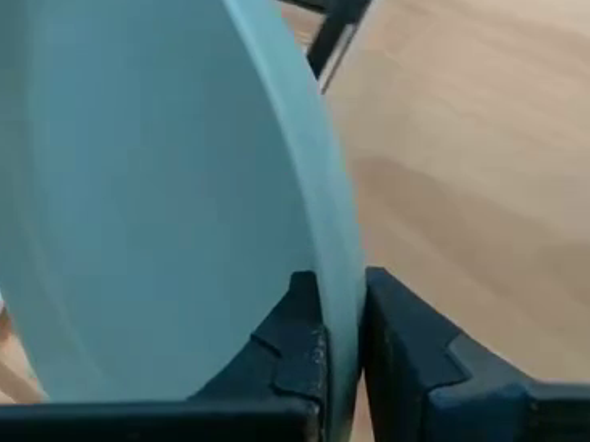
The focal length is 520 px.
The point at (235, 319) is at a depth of 141 millimetres.
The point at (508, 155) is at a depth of 227 millimetres.
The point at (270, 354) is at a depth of 70 millimetres.
